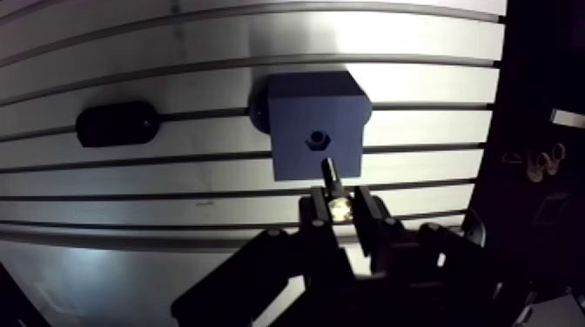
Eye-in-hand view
If I drew a straight line from the spot at (x=211, y=27) to the bolt seen at (x=329, y=176), how long would it be? Answer in cm.
=> 18.5
Which is further into the scene, the blue block seen at (x=300, y=104) or the bolt seen at (x=329, y=176)?
=> blue block
the camera and the spot at (x=211, y=27) less than 10 cm apart? Yes or no?
=> No.
